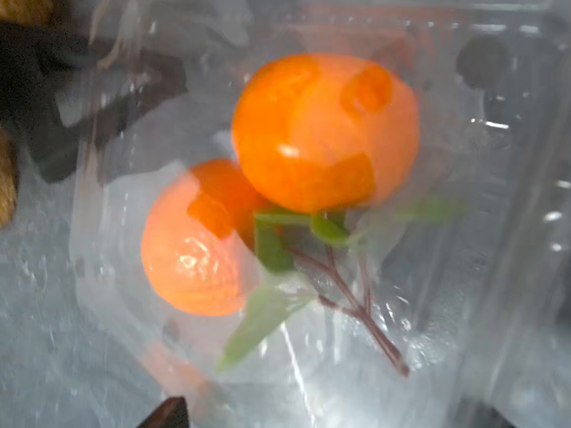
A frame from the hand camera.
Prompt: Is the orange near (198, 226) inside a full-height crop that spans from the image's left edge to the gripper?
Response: yes

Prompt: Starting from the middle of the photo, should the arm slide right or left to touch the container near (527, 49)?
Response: right

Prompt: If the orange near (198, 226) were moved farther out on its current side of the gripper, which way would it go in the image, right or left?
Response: left

